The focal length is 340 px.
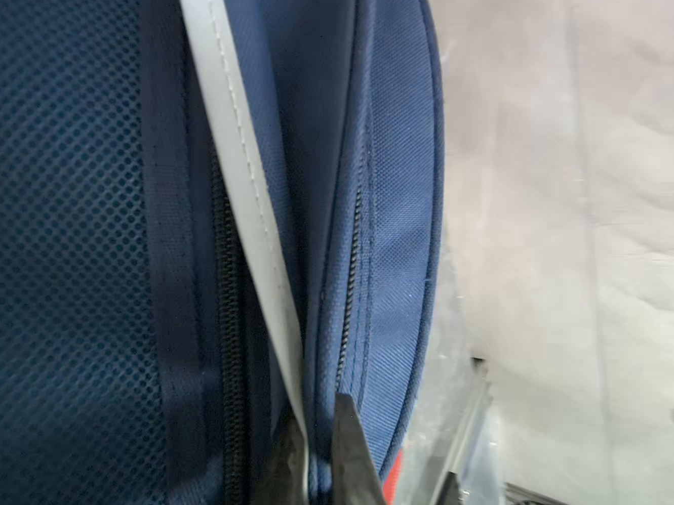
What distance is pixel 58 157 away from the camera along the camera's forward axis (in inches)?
2.58

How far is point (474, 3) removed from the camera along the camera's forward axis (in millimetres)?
483

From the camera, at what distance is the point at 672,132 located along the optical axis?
42.9 centimetres

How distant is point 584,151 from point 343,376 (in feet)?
1.773

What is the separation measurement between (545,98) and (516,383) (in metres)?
0.466

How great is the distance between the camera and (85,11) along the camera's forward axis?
6.8 cm

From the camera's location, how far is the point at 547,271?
563 mm

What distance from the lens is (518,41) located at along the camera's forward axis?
0.474 metres

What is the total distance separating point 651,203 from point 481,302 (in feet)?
0.897

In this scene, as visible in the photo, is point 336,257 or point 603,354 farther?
point 603,354

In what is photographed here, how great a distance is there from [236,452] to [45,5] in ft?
0.374

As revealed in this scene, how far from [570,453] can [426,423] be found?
375 millimetres

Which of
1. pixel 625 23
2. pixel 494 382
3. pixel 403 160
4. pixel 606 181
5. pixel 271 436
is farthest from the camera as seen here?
pixel 494 382

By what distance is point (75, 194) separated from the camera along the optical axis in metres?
0.068

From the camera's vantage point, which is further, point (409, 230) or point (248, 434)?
point (409, 230)

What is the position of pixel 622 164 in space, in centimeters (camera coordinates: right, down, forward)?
(37.6, -11.0, 46.5)

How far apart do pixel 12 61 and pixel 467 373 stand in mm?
663

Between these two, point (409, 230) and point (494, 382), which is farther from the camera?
point (494, 382)

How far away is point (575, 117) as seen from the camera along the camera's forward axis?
47.3 centimetres

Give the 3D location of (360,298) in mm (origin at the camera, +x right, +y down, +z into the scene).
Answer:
(7, 12, 101)

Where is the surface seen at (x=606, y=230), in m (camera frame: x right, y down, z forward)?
(0.380, -0.031, 0.501)

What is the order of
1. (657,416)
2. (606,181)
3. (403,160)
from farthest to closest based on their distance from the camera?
(657,416) → (606,181) → (403,160)

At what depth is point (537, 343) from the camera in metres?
0.614
